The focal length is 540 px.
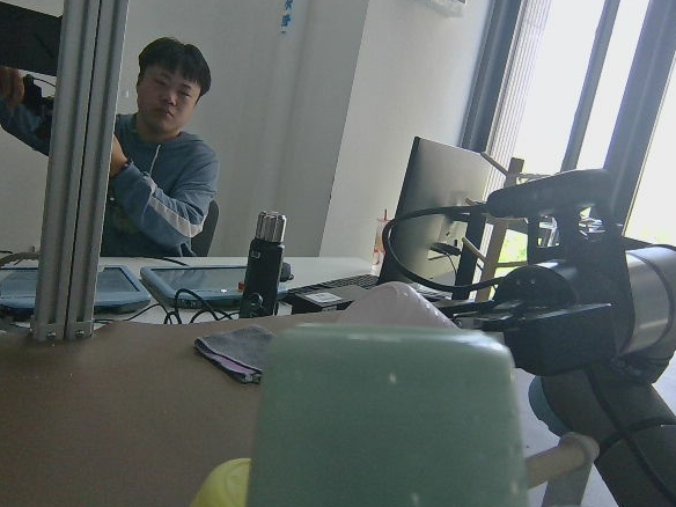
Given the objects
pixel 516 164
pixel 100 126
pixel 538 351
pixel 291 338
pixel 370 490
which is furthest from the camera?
pixel 516 164

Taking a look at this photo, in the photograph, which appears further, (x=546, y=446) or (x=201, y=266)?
(x=201, y=266)

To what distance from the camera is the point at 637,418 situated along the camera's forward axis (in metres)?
0.413

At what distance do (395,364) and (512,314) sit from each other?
0.218 meters

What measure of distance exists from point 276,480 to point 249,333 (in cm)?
68.3

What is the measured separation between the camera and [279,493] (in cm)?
11.3

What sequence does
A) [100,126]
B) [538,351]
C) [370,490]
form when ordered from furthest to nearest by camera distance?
[100,126]
[538,351]
[370,490]

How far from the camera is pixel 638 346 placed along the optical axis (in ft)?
1.279

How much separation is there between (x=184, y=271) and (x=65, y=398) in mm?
786

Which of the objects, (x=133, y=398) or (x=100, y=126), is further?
(x=100, y=126)

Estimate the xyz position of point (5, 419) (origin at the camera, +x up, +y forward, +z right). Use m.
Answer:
(-0.153, 0.493, -0.307)

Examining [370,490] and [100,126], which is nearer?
[370,490]

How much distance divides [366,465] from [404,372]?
20 mm

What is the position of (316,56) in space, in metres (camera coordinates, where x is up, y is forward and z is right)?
(0.988, 2.683, -0.107)

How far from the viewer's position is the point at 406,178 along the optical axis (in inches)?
42.94

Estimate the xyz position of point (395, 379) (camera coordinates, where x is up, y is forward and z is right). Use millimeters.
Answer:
(-26, 110, 12)

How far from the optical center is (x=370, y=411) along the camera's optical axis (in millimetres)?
108

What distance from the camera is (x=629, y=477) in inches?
15.94

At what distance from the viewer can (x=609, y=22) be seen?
1356 millimetres

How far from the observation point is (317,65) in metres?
2.681

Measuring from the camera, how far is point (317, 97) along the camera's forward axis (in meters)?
2.691

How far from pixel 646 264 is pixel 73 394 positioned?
0.545m

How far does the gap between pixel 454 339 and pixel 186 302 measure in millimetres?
1090
